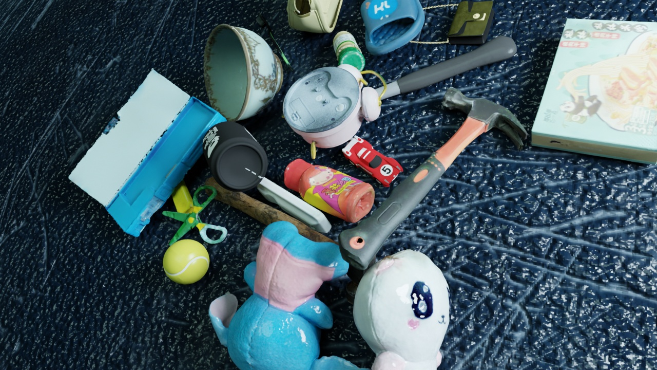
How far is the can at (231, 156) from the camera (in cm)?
71.4
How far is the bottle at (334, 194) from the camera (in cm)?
67.5
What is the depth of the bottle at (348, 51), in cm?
77.8
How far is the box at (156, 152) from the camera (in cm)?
80.6
